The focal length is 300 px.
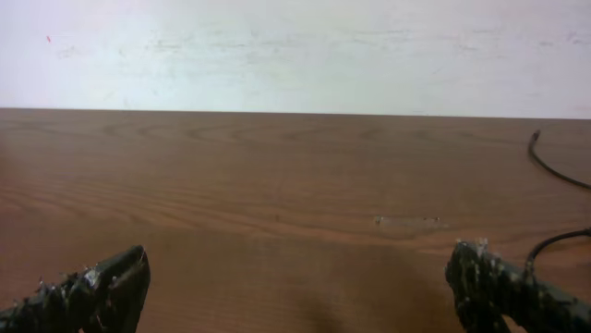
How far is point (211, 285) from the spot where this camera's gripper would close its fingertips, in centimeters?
22.3

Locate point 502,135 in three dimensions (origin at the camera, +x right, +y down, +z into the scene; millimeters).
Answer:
(337, -48, 477)

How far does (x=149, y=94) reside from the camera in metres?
0.675

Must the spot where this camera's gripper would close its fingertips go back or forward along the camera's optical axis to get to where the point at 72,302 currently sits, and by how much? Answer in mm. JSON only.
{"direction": "back", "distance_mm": 31}

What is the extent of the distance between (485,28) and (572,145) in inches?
8.66

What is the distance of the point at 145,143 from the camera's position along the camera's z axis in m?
0.550

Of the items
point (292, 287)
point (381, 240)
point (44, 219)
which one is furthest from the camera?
point (44, 219)

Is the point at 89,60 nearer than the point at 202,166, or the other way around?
the point at 202,166

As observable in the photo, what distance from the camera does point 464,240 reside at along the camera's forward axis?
309mm

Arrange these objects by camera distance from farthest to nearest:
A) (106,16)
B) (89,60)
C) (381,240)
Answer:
(89,60) → (106,16) → (381,240)

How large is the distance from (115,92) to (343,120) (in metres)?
0.530

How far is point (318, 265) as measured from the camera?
29.9 centimetres

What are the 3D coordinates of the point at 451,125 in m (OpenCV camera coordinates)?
(0.276, -0.070, 0.520)

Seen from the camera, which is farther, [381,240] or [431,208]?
[431,208]

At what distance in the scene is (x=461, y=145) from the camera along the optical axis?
18.20 inches

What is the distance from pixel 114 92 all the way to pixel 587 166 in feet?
2.881

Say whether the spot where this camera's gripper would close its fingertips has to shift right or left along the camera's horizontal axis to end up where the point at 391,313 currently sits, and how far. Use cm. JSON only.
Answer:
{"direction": "right", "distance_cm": 8.3}

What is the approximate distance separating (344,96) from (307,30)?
0.457 ft

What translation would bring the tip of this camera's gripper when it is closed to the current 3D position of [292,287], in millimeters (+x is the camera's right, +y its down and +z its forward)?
(0, 79, 185)

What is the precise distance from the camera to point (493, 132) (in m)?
0.488

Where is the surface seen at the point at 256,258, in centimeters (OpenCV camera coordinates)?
(-3.8, 9.7, 31.1)

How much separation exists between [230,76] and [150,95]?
8.06 inches

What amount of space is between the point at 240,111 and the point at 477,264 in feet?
1.985

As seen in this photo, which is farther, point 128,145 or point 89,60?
point 89,60

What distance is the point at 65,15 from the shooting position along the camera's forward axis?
0.620 metres

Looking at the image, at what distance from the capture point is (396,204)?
36.3cm

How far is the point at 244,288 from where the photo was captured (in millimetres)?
283
